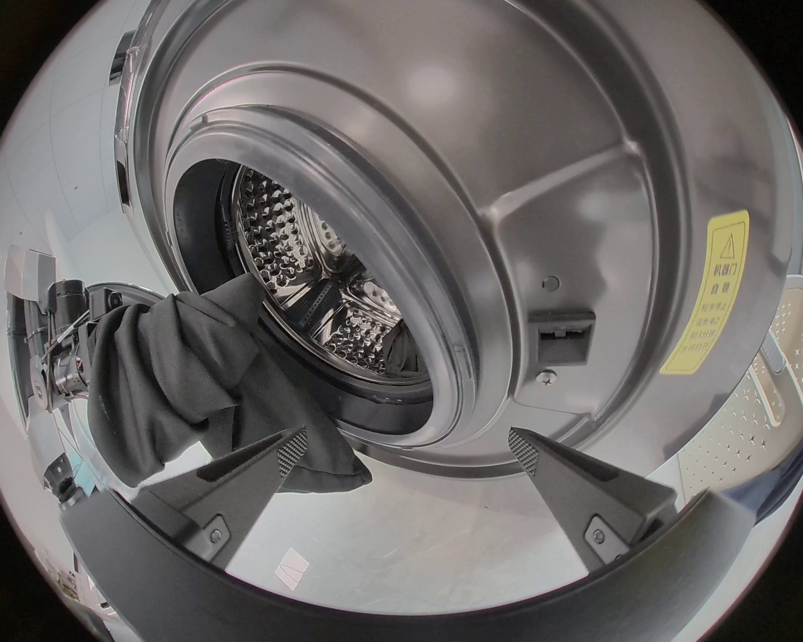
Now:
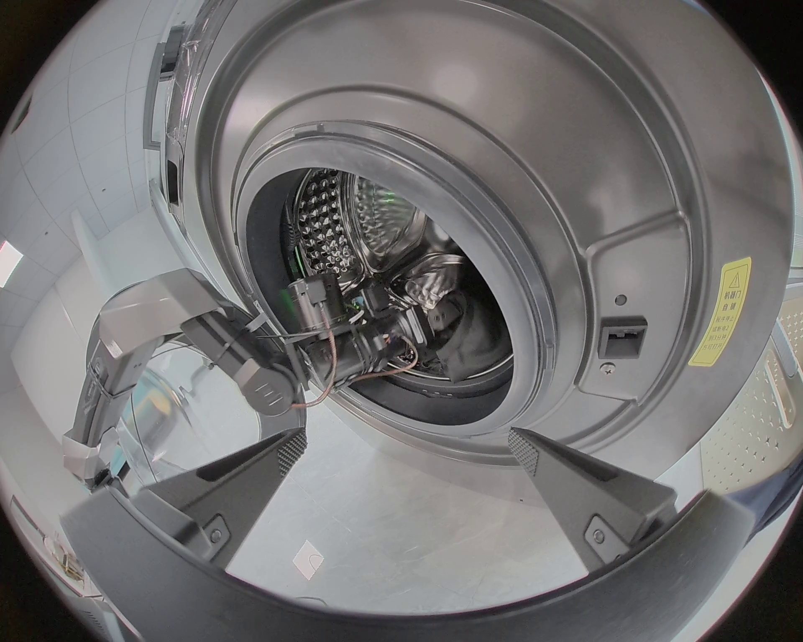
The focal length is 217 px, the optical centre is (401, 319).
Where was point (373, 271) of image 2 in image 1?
[330, 272]
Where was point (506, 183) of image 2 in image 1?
[369, 136]
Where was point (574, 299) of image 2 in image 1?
[484, 283]
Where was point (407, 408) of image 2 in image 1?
[354, 415]
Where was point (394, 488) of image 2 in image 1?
[359, 496]
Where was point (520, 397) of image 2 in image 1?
[447, 409]
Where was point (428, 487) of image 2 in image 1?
[393, 495]
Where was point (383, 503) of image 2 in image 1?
[349, 512]
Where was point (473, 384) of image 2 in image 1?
[419, 389]
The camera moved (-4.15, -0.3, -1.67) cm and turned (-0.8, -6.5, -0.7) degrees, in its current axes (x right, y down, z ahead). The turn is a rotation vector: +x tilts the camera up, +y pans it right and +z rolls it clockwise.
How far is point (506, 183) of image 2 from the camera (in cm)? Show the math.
Match in image 1: (369, 136)
Lens distortion: too large to triangulate
Depth by eye ≈ 6.7 cm
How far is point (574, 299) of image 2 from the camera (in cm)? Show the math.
Match in image 1: (484, 283)
Lens distortion: too large to triangulate
Depth by eye ≈ 7.9 cm
